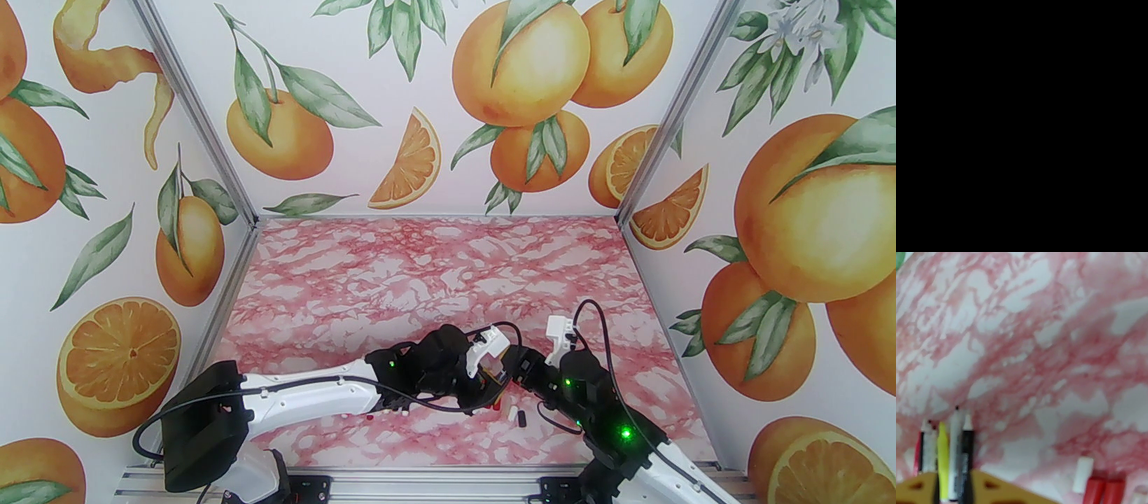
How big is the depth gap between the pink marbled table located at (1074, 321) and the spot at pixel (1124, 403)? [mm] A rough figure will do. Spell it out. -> forty-nine millimetres
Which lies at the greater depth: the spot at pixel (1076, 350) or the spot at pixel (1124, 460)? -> the spot at pixel (1076, 350)
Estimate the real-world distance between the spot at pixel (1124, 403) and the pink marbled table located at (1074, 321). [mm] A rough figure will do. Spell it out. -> one hundred one millimetres
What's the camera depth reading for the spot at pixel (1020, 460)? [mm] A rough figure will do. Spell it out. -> two hundred eighty-three millimetres
